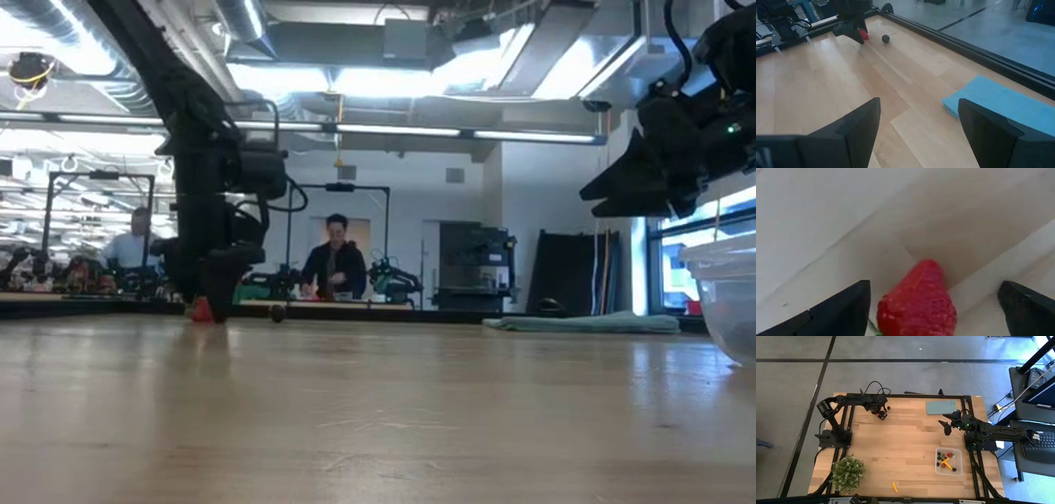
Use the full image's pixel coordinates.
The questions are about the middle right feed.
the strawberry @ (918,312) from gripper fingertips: 2.0 cm
